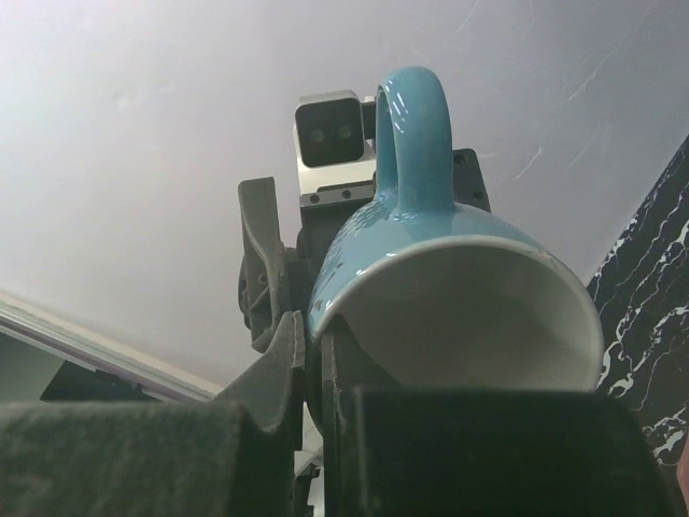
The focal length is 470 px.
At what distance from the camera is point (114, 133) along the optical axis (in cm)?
66.9

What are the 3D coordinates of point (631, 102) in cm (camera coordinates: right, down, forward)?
(40.7, -22.1, 67.8)

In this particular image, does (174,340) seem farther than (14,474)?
Yes

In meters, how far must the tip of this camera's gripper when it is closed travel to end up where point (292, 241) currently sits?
0.574

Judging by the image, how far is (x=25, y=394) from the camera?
9.941 feet

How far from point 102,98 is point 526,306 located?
0.700 metres

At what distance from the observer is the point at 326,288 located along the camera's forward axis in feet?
0.422

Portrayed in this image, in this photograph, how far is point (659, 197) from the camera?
0.628 metres

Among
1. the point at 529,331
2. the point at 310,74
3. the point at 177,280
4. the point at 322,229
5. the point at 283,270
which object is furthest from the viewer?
the point at 177,280

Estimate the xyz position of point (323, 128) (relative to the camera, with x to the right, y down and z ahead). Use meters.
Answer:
(-0.014, -0.082, 0.296)

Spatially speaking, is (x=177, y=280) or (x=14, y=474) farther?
(x=177, y=280)

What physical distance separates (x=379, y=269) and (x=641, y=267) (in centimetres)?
60.8

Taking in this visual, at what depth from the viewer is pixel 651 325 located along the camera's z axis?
54.6cm

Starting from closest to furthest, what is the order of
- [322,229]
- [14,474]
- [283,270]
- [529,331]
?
[14,474] → [529,331] → [283,270] → [322,229]

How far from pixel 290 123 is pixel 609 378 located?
0.531 meters

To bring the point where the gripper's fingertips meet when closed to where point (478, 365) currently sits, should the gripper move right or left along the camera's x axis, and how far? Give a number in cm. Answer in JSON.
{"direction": "right", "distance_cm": 5.8}

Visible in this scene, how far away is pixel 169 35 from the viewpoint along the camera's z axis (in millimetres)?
637

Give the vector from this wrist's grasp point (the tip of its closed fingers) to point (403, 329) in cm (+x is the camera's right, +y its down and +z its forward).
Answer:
(3.3, 0.3, 0.2)

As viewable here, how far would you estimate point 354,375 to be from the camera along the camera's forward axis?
0.301 ft

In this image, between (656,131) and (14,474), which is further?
(656,131)

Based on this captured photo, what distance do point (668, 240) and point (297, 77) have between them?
52.1cm

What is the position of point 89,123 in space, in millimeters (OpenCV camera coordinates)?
(-373, -198, 664)

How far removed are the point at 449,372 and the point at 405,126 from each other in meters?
0.082

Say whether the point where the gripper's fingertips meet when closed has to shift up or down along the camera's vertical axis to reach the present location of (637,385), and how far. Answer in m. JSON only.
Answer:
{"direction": "down", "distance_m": 0.121}

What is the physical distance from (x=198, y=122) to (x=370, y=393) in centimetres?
70.0

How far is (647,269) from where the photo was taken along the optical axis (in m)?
0.590

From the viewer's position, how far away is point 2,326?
0.705m
